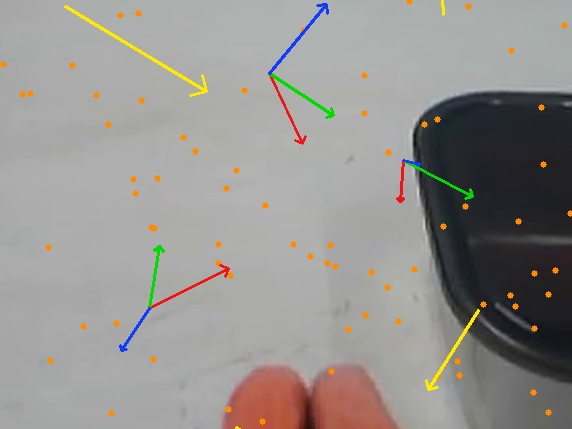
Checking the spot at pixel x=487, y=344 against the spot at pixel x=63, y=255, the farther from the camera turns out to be the spot at pixel x=63, y=255.
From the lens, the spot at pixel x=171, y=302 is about 39.3 cm away.
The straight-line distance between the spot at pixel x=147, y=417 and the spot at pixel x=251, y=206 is 12.7 cm.
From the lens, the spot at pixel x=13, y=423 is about 34.2 cm away.
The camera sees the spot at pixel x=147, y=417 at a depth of 34.6 cm.
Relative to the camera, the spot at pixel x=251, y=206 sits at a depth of 44.5 cm.
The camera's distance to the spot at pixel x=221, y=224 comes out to 43.4 cm.
